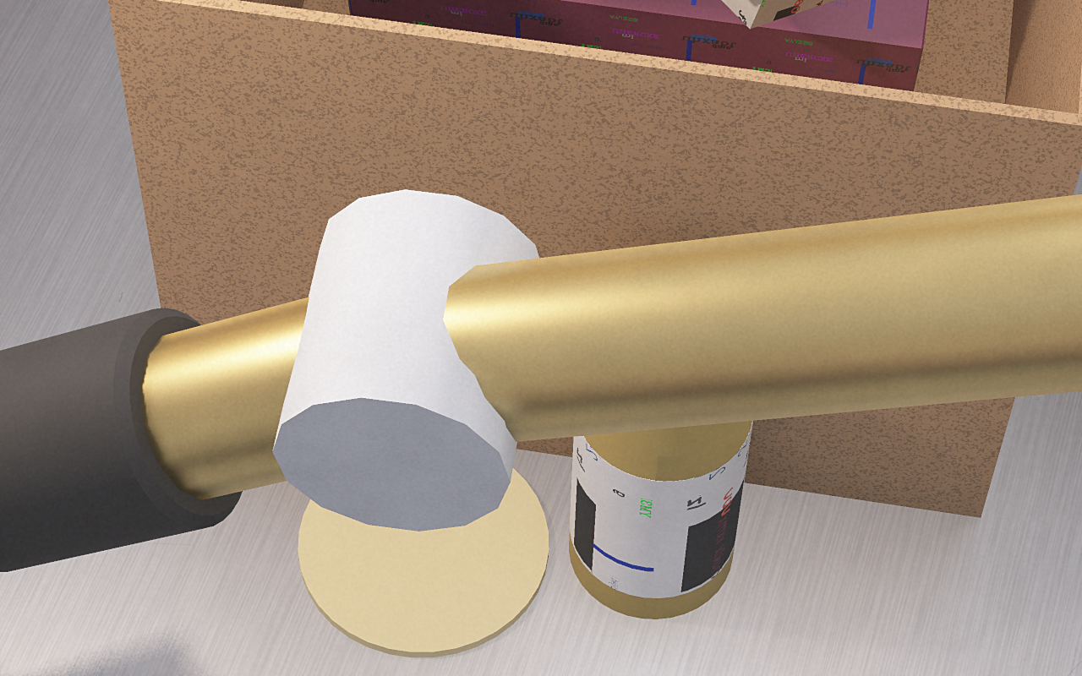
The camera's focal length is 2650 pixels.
### What is the distance between the coaster @ (426, 575) and point (641, 231), measured point to point in cm?
16.1 centimeters

### What's the range from the camera to the coaster @ (426, 575) in cm?
94.0 centimeters

### How far does point (235, 259) lie from the point of view of this shot in cm?
91.0 centimeters

